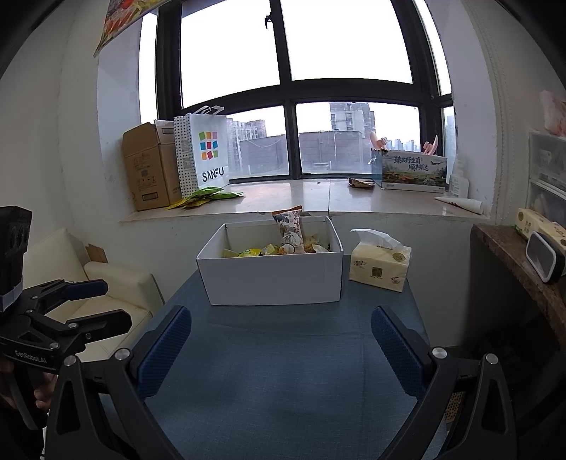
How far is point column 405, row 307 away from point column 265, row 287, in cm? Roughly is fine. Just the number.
30

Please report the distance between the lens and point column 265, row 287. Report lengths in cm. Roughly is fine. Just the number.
43

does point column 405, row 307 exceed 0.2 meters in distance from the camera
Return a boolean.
true

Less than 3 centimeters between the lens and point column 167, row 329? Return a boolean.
false

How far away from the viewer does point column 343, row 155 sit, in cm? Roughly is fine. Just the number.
101

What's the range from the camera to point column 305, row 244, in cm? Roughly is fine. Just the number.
53

